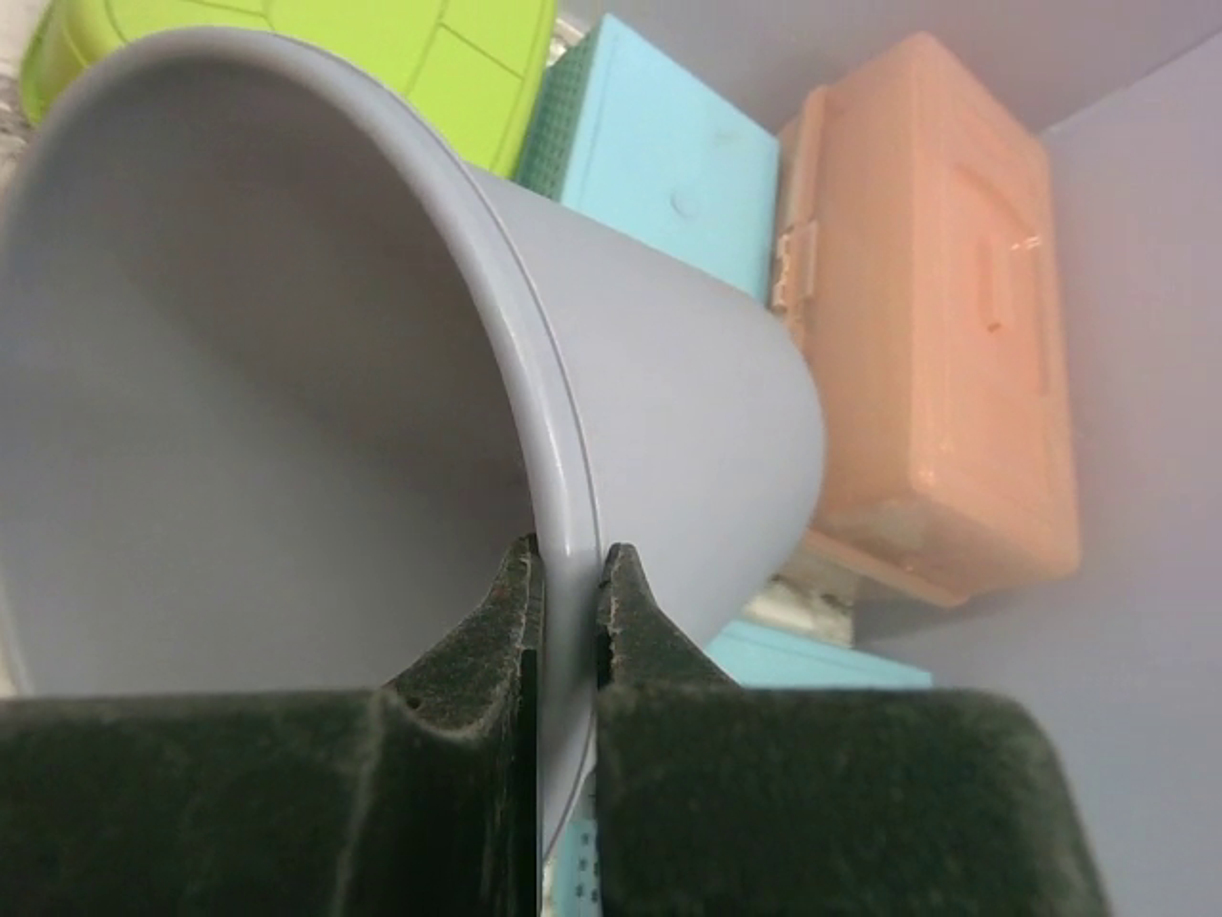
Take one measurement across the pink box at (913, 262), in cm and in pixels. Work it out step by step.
Physical size ≈ 45.5 cm
Opposite edges: (895, 47), (942, 605)
Size in the image = √((942 − 895)² + (605 − 47)²) = 560 px
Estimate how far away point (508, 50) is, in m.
0.502
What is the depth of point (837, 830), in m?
0.030
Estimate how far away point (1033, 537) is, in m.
0.514
